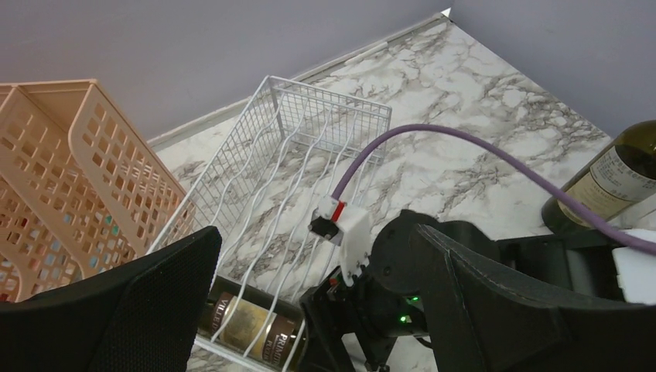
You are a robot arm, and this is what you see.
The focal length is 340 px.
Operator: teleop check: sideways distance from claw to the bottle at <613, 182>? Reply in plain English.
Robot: The side offset from the fingertips to the bottle at <613, 182> works out to 35.2 cm right.
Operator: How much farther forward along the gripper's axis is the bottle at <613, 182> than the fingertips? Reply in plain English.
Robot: Counting only the direction the gripper points, the bottle at <613, 182> is ahead of the jaw tips by 18.1 cm.
